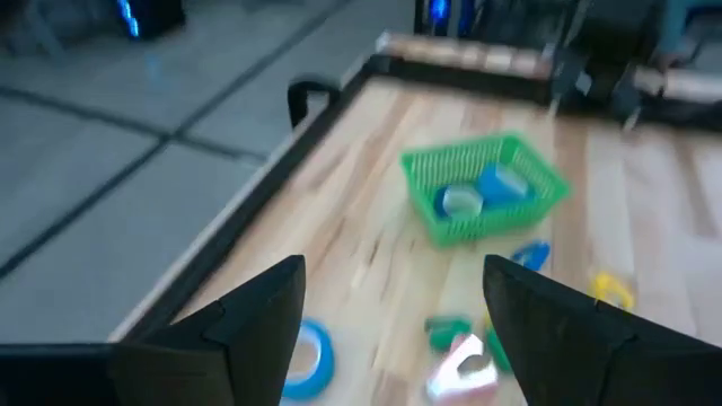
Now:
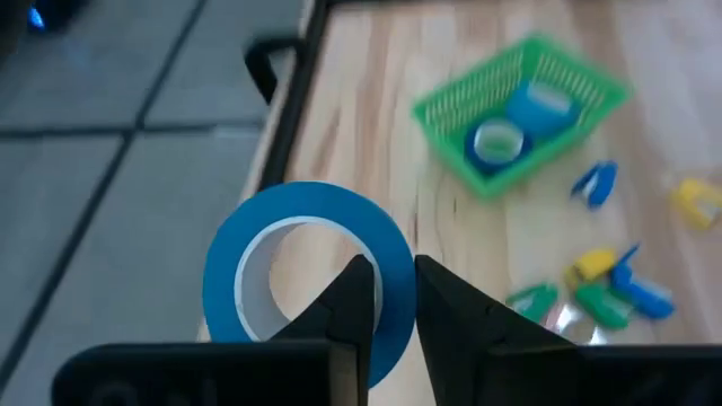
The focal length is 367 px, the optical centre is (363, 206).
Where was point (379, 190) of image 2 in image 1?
[356, 214]
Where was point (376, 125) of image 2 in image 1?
[372, 168]
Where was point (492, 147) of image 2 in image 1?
[458, 207]
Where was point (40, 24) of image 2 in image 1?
[135, 34]
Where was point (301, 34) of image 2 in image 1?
[341, 88]
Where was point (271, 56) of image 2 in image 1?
[309, 93]
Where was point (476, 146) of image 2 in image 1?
[445, 202]
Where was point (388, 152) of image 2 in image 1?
[374, 190]
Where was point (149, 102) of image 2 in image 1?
[195, 118]
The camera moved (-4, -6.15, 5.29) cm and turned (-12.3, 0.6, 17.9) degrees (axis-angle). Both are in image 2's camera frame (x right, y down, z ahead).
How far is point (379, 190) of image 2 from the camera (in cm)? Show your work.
Match in image 1: (356, 214)
Lens distortion: small
Corrected for the turn = (356, 214) rotated by (12.3, -0.6, -17.9) degrees = (342, 138)
Disparity in y = 138 - 190 = -52 px
Pixels from centre = 138 - 206 = -68 px
Depth = (focal length * move down - pixels from centre * move ahead) / disparity = (367 * (-6.15) - (-68) * 5.29) / (-52) = (-2257.05 - (-359.72)) / (-52) = -1897.33 / (-52) = 36.5 cm
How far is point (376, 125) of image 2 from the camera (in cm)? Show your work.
Match in image 1: (372, 168)
Lens distortion: small
Corrected for the turn = (372, 168) rotated by (12.3, -0.6, -17.9) degrees = (343, 86)
Disparity in y = 86 - 125 = -39 px
Pixels from centre = 86 - 206 = -120 px
Depth = (focal length * move down - pixels from centre * move ahead) / disparity = (367 * (-6.15) - (-120) * 5.29) / (-39) = (-2257.05 - (-634.8)) / (-39) = -1622.25 / (-39) = 41.6 cm
